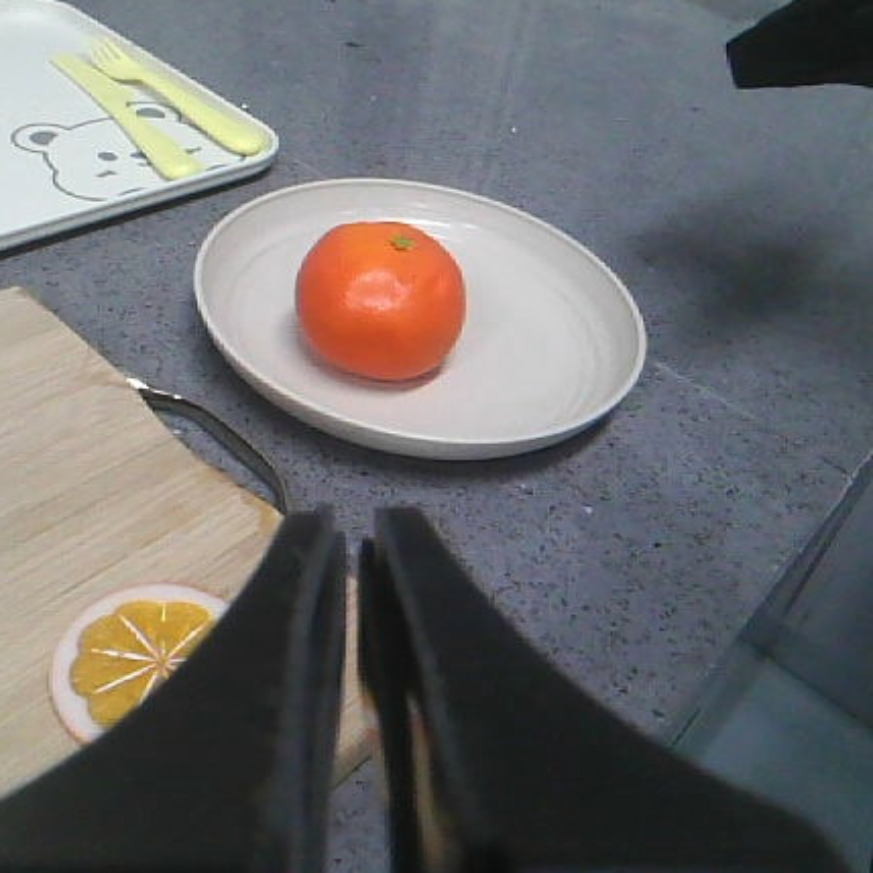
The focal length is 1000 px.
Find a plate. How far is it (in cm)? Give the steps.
Position in the image: (548, 355)
Edge pixels: (193, 274), (642, 364)
Size in pixels = sqrt((642 - 193)^2 + (364 - 274)^2) = 458 px
Actual size: about 19.5 cm
Depth = focal length * actual size / size in pixels = 1000 * 19.5 / 458 = 42.6 cm
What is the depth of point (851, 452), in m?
0.436
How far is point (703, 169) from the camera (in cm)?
65.2
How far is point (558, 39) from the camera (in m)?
0.819
